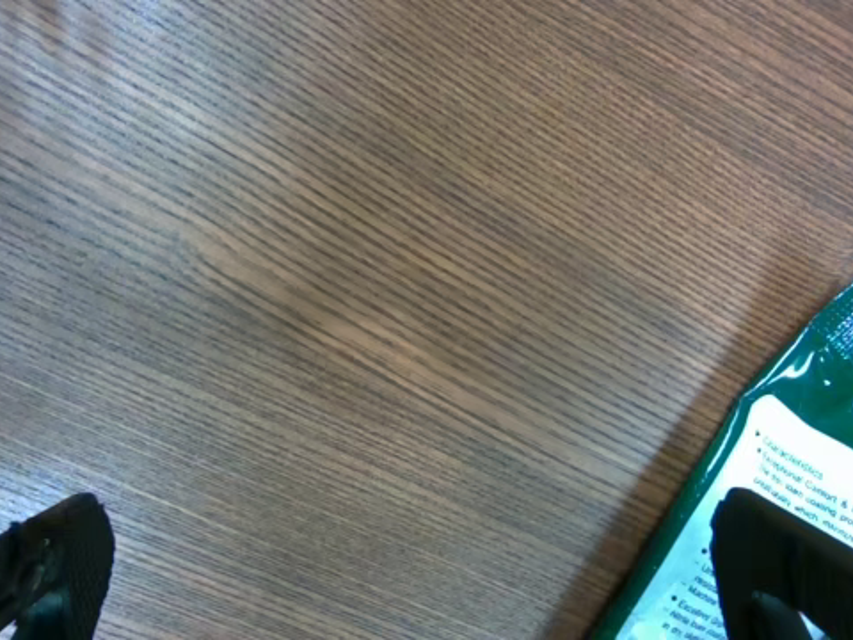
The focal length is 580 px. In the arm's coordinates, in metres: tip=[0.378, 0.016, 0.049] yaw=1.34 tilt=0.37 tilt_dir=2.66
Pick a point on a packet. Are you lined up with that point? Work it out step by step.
Packet: at (846, 438)
Spot straight below the gripper: (388, 425)
Error right in the image ≈ 0.135 m
Error up in the image ≈ -0.007 m
Image right, in the arm's axes = (cos(yaw), sin(yaw)) = (cos(1.34), sin(1.34)) = (0.229, 0.973)
Image up, in the arm's axes = (-sin(yaw), cos(yaw)) = (-0.973, 0.229)
Move = error right · image right + error up · image up = 0.135 · (0.229, 0.973) + (-0.007) · (-0.973, 0.229) = (0.038, 0.130) m
Goal = tip + move = (0.378, 0.016) + (0.038, 0.130) = (0.416, 0.146) m
Distance to move = √(0.038² + 0.130²) = 0.135 m
Lined up (within 0.02 m)? 0.135 ≥ 0.02, so no
